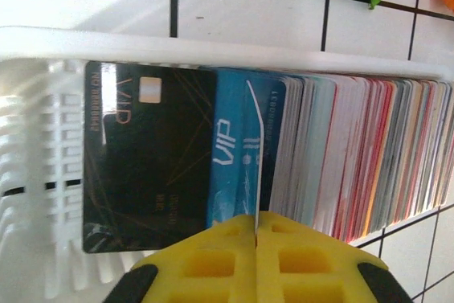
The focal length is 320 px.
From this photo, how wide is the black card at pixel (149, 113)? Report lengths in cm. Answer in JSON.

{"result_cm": 5.1}

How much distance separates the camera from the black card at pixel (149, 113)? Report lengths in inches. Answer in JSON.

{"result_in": 5.1}

